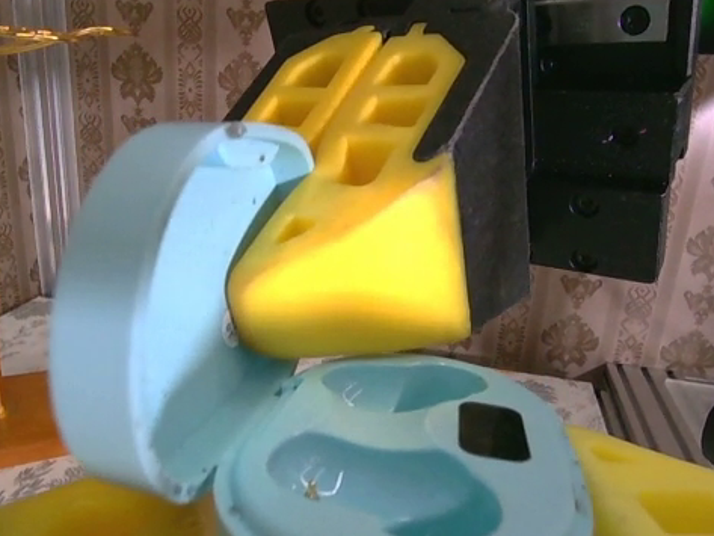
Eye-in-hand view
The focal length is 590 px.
The spot at pixel (x=264, y=334) or the open lid at (x=135, y=334): which one is nearer the camera?
[A] the open lid at (x=135, y=334) [B] the spot at pixel (x=264, y=334)
Answer: A
the depth at the charging case at (x=408, y=485)?
[A] 42 millimeters [B] 67 millimeters [C] 106 millimeters
Answer: B
Judging by depth only, is the spot at pixel (x=473, y=180) nearer to the viewer than the spot at pixel (x=489, y=500)?
[A] No [B] Yes
Answer: A
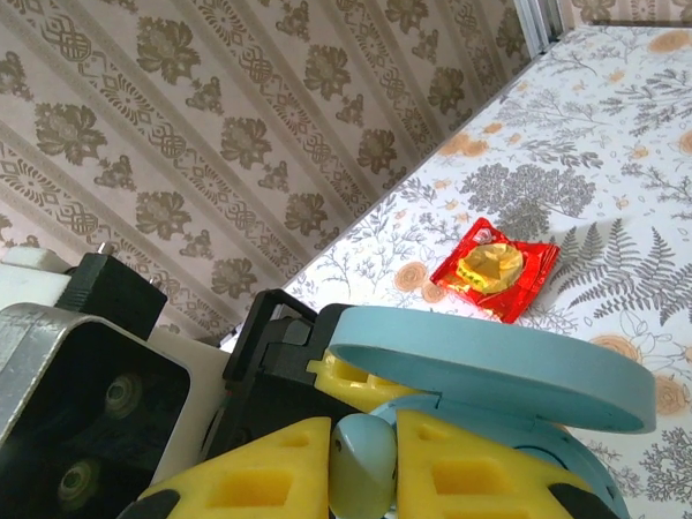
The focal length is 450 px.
The spot at pixel (x=479, y=442) or the spot at pixel (x=328, y=62): which one is nearer the camera?
[A] the spot at pixel (x=328, y=62) [B] the spot at pixel (x=479, y=442)
Answer: B
the depth at the charging case at (x=491, y=365)?
[A] 71 millimeters [B] 135 millimeters [C] 494 millimeters [D] 259 millimeters
Answer: A
Judging by depth only, is the spot at pixel (x=682, y=277) nearer to the viewer than the spot at pixel (x=435, y=28)?
[A] No [B] Yes
Answer: B
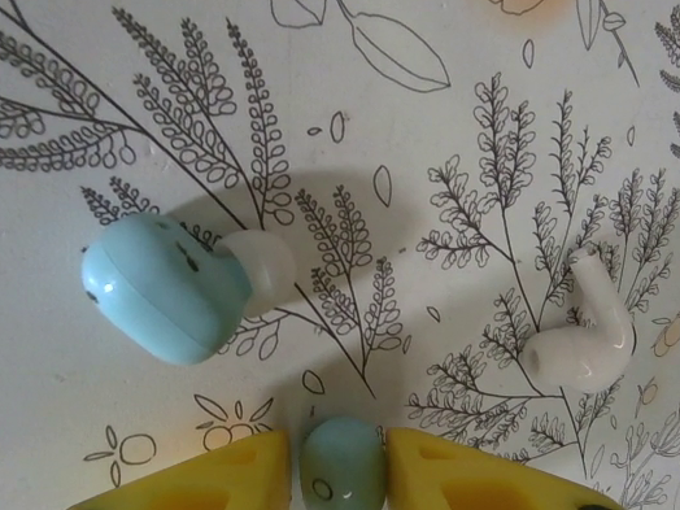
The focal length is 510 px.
The spot at pixel (x=643, y=500) or the desk at (x=30, y=391): which one is nearer the camera?
[A] the spot at pixel (x=643, y=500) [B] the desk at (x=30, y=391)
Answer: B
the depth at the pale-blue earbud at (x=343, y=475)?
[A] 11 millimeters [B] 22 millimeters [C] 43 millimeters [D] 84 millimeters
Answer: D
Judging by depth only, is the spot at pixel (x=357, y=291) nearer to the viewer than the spot at pixel (x=120, y=213)?
[A] Yes [B] No
Answer: B
